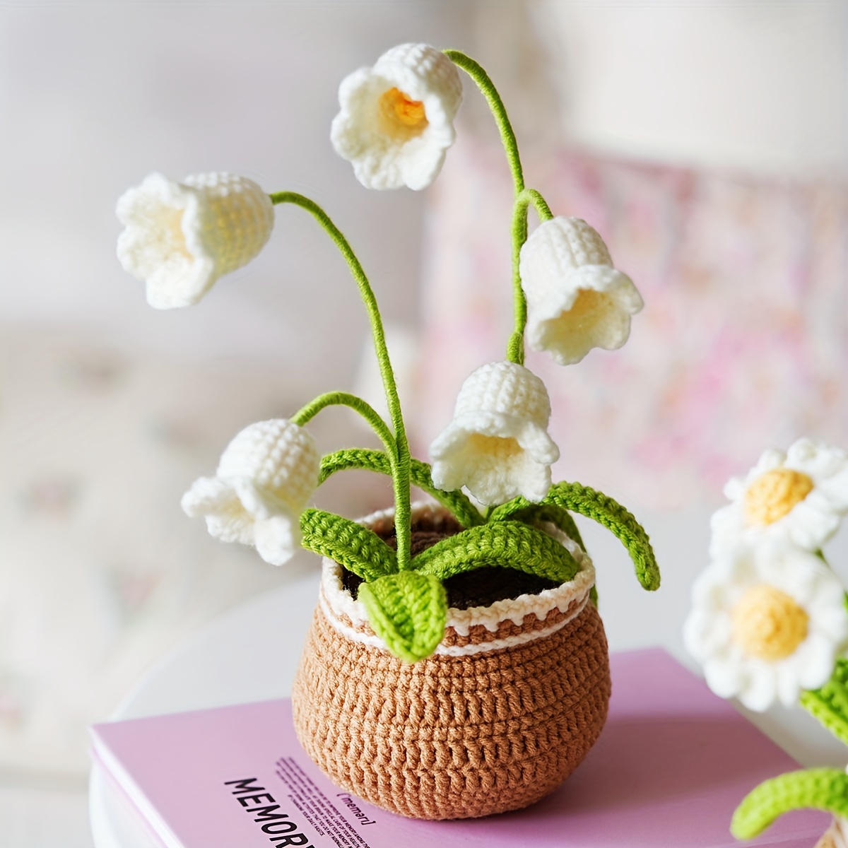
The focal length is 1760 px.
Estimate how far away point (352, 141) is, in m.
0.460
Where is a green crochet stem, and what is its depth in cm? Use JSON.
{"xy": [385, 372], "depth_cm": 49.2}
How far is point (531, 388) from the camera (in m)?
0.468
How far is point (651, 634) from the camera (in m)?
0.698
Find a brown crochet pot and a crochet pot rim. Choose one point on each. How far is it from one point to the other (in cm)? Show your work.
Brown crochet pot: at (454, 700), depth ≈ 49.8 cm
Crochet pot rim: at (470, 616), depth ≈ 49.2 cm
Offset in the image plane ≈ 2.5 cm
Depth offset = 49.8 - 49.2 = 0.6 cm
Straight-line distance = √(offset in the image plane² + depth offset²) = √(2.5² + 0.6²) = 2.6 cm
